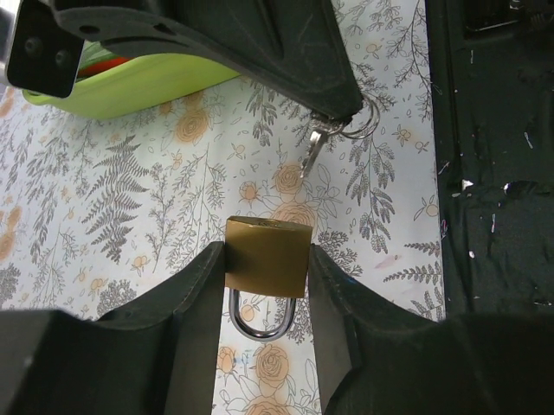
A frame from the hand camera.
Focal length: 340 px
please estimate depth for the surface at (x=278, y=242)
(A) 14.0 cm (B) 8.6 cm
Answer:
A
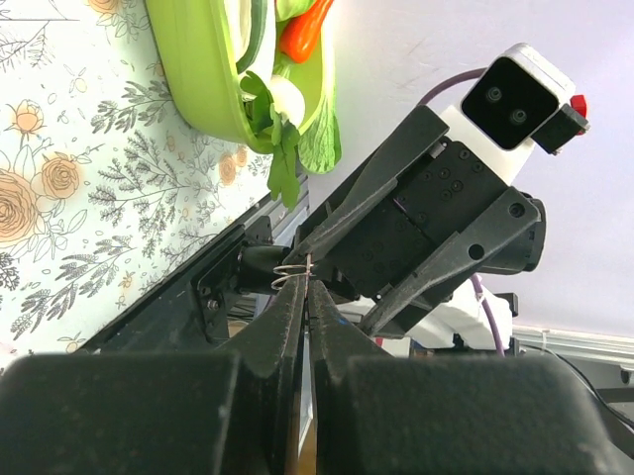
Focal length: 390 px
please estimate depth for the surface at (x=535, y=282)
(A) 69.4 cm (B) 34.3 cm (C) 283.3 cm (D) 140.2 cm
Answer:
A
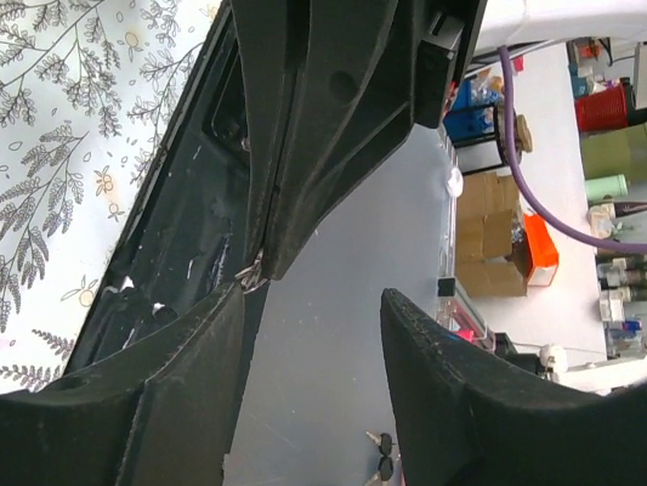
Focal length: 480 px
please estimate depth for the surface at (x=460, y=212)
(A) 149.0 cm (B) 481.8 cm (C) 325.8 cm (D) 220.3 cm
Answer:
D
